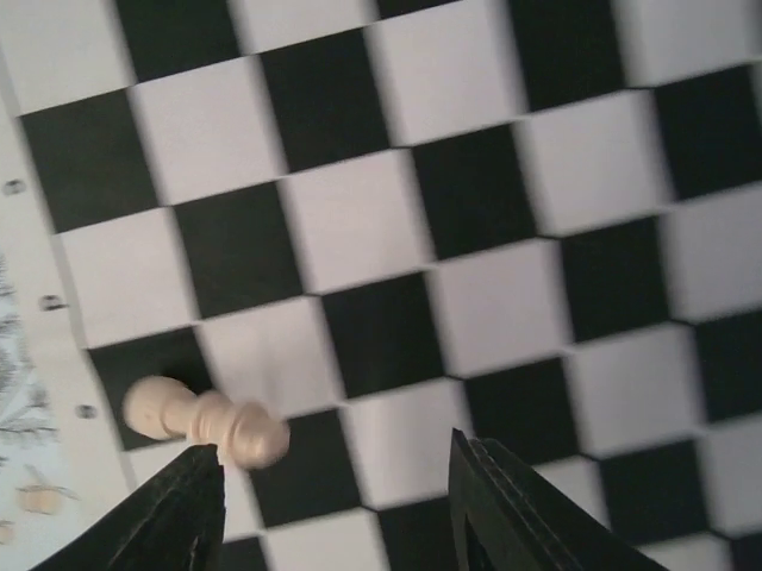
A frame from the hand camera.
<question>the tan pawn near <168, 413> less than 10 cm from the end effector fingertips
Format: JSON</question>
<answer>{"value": true}</answer>
